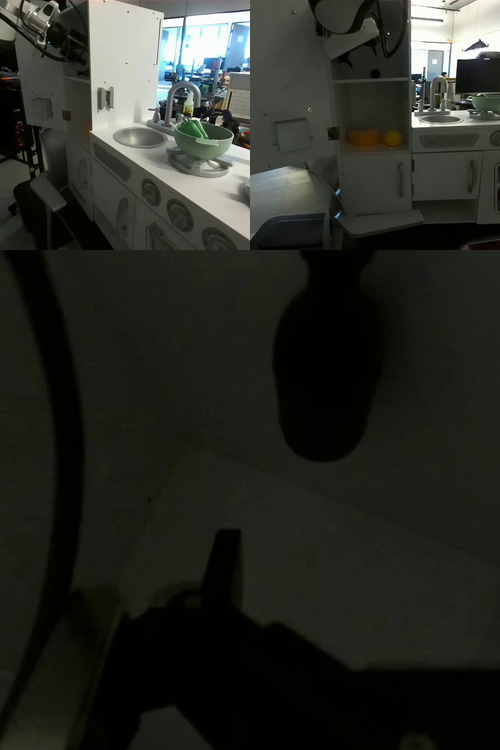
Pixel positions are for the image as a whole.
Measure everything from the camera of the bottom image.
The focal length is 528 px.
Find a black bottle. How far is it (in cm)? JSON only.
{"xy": [327, 372], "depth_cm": 16.0}
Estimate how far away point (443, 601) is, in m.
0.348
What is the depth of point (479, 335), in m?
0.155
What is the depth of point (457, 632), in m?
0.343
